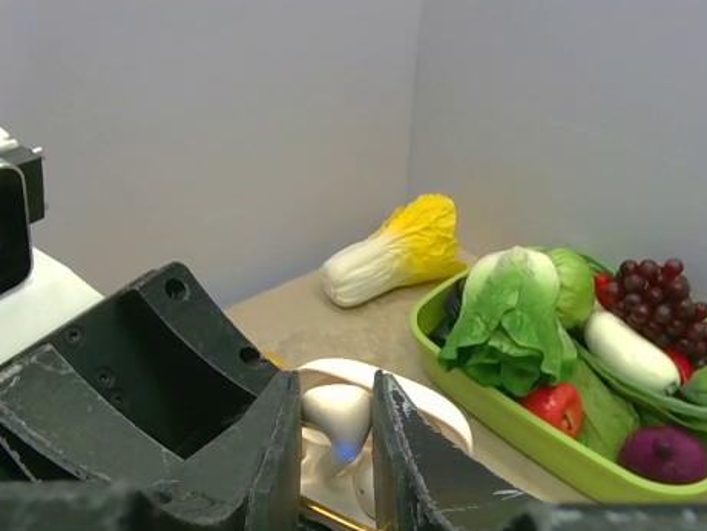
[request] Does pixel x=20, y=369 or pixel x=407, y=88 sit farther from the camera?
[reply] pixel x=407, y=88
[request] How far is pixel x=503, y=9 from where the picture was taken? Answer in centimetres. Number only.
[reply] 77.5
[request] Which one is more distant from the lens: pixel x=187, y=402 or pixel x=40, y=359?
[reply] pixel x=187, y=402
